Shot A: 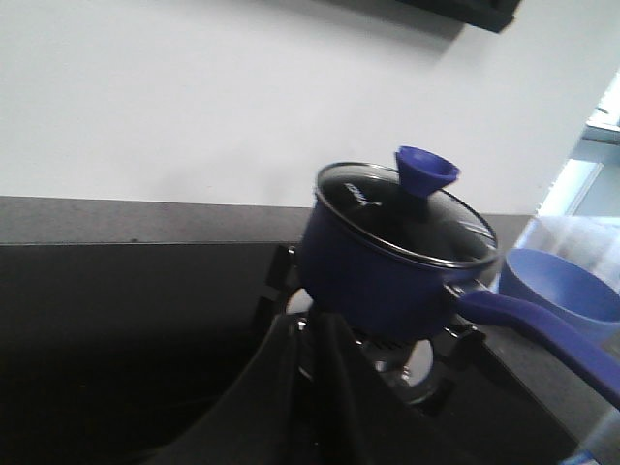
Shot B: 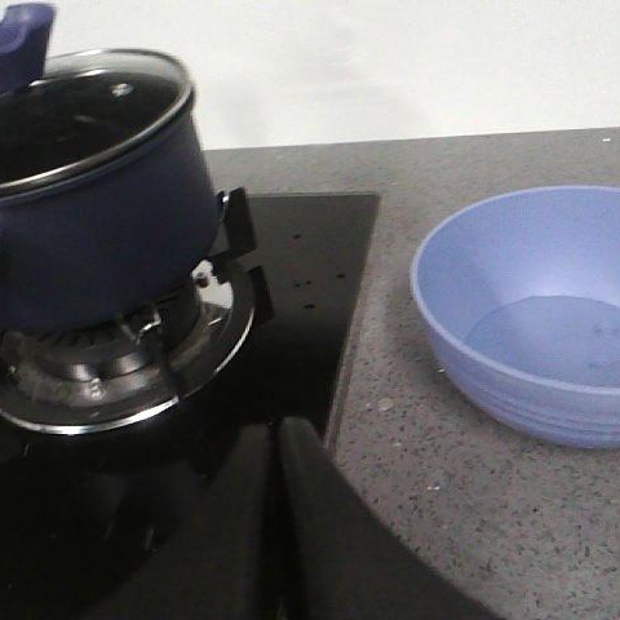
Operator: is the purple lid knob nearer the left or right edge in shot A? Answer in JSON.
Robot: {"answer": "right"}
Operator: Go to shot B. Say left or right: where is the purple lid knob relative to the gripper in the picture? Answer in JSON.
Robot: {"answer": "left"}
